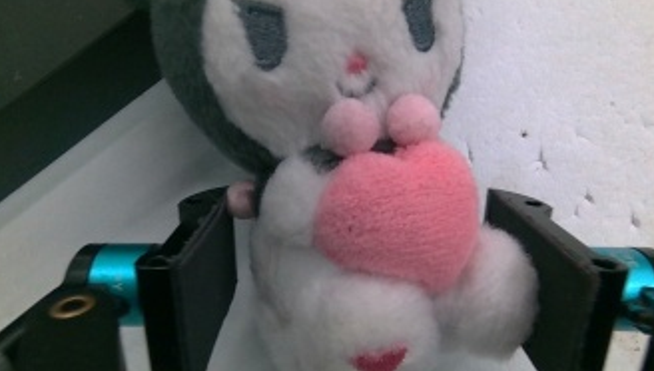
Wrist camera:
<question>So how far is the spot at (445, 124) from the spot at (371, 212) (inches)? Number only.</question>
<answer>2.7</answer>
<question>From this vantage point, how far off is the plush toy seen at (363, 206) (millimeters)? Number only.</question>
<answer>66</answer>
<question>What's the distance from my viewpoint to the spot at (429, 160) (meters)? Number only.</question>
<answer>0.071</answer>
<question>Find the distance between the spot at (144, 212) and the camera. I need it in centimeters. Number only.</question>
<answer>12.0</answer>
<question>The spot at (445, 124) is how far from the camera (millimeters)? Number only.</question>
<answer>126</answer>
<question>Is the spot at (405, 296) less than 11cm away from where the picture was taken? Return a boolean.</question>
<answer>true</answer>
